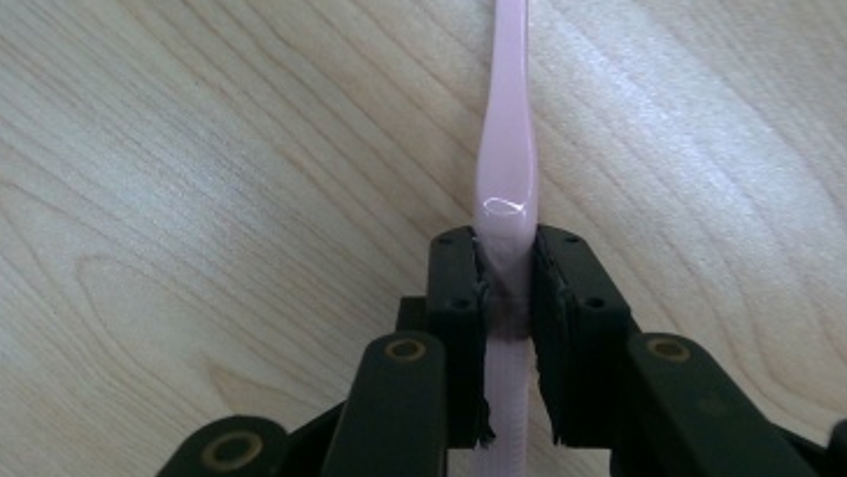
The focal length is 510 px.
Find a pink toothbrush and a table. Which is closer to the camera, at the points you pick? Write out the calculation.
Pink toothbrush: at (506, 171), depth ≈ 9.0 cm
Table: at (201, 136), depth ≈ 11.8 cm
Comparison: 9.0 < 11.8
Closer to the camera: pink toothbrush
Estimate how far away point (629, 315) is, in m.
0.07
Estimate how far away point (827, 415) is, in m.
0.12
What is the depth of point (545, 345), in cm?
8.6
